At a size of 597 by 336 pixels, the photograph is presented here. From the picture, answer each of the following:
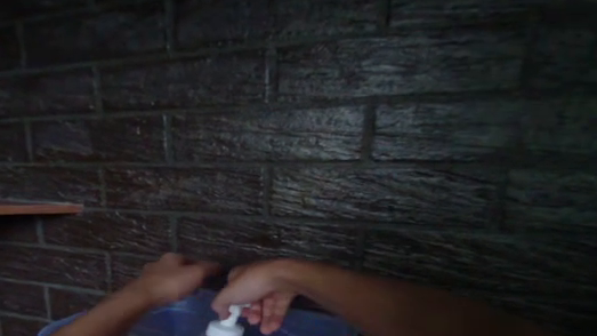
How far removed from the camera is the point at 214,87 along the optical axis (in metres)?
0.58

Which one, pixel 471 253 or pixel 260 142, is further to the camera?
pixel 260 142

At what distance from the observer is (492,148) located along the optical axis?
494 millimetres

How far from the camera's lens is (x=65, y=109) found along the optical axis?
636 mm

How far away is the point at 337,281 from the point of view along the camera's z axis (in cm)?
26.4

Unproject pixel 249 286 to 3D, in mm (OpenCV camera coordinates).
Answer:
(-47, 153, 328)

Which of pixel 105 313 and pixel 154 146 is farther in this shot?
pixel 154 146

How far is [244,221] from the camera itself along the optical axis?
1.850ft

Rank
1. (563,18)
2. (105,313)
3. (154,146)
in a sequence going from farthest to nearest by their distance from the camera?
1. (154,146)
2. (563,18)
3. (105,313)

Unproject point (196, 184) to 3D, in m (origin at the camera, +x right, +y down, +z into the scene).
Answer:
(-0.169, 0.038, 0.584)

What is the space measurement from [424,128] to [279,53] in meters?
0.24

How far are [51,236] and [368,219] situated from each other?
612 mm

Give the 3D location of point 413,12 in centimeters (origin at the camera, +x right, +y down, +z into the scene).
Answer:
(13.5, -24.5, 51.6)

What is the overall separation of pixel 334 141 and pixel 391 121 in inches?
3.15

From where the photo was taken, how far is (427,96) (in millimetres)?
510

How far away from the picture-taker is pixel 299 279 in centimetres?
29.6

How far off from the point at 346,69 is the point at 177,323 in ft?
1.86

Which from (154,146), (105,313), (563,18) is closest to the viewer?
(105,313)

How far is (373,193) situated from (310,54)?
0.881 ft

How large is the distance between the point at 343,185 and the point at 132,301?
13.75 inches

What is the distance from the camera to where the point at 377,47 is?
1.729 ft

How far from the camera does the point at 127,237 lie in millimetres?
612

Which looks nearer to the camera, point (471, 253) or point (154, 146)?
point (471, 253)
